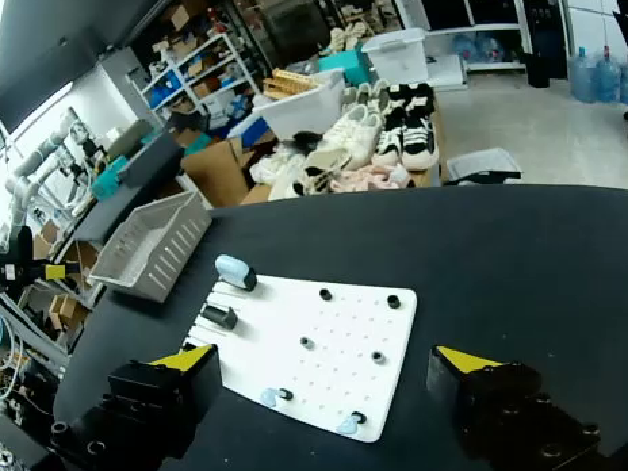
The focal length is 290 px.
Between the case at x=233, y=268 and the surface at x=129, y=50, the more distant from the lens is the surface at x=129, y=50.
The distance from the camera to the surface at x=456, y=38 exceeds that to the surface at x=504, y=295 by 6.2 ft.
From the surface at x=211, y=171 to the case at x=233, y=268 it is 4.9 ft.
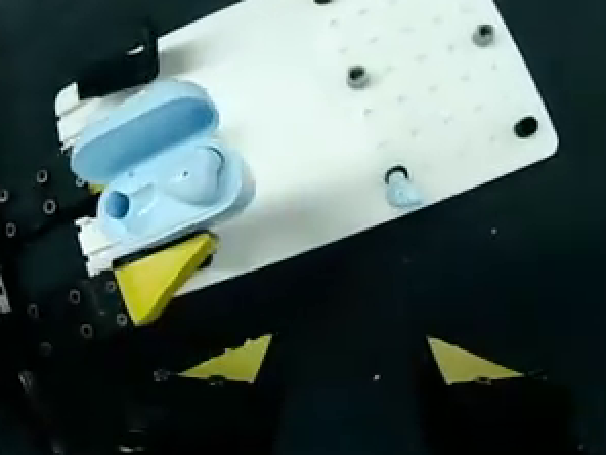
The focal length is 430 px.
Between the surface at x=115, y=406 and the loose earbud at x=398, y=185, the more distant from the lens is the surface at x=115, y=406.
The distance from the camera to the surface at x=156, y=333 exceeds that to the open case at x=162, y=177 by 0.4 ft.
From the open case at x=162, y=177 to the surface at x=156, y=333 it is 0.5 ft.
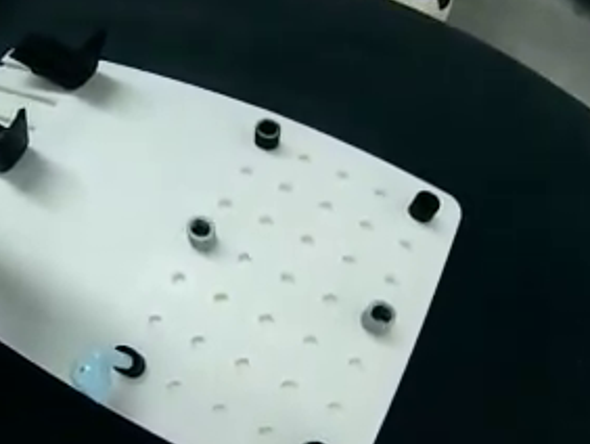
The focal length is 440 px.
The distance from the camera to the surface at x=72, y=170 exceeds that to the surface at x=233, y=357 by 0.1 ft.
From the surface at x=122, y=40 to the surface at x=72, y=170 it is 0.4 ft.
